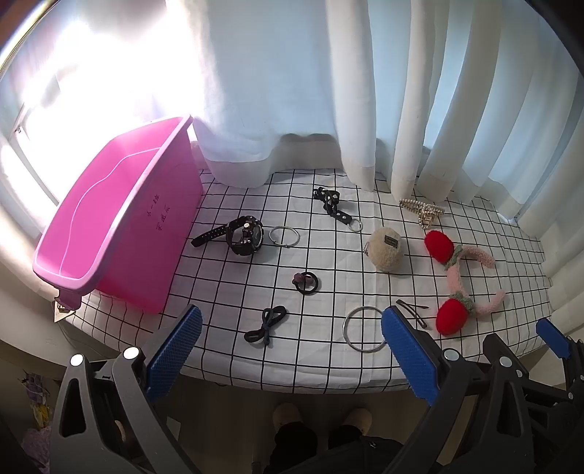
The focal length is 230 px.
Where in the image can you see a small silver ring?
(271, 235)

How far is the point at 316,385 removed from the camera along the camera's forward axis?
0.274 metres

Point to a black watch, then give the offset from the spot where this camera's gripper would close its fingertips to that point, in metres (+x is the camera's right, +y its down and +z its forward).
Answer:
(245, 235), offset (-0.075, -0.047, 0.218)

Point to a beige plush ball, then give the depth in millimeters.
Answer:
[386,248], 332 millimeters

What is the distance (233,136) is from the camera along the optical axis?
36.7 centimetres

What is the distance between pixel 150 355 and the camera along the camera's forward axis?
64 mm

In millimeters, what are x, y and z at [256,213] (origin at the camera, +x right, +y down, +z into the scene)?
(-71, -58, 432)

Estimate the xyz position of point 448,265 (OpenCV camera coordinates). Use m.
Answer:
(0.284, 0.039, 0.335)

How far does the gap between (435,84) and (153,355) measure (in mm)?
451

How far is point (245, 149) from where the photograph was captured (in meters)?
0.399

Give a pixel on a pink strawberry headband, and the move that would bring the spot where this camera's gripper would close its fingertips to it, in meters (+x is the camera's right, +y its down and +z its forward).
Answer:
[454,272], offset (0.284, 0.015, 0.184)

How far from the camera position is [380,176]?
48.2 cm

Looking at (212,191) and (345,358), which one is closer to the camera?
(345,358)

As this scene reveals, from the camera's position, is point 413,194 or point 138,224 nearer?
point 138,224

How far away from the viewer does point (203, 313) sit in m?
0.331

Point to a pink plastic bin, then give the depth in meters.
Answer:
(120, 226), 0.200 meters

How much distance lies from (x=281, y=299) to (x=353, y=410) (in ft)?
2.854

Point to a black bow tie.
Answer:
[266,325]

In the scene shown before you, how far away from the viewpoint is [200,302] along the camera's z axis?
34.0cm

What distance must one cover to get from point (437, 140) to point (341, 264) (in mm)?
311

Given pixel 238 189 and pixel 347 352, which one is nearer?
pixel 347 352

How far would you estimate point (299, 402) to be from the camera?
83.9 cm

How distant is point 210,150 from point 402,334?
0.456 meters
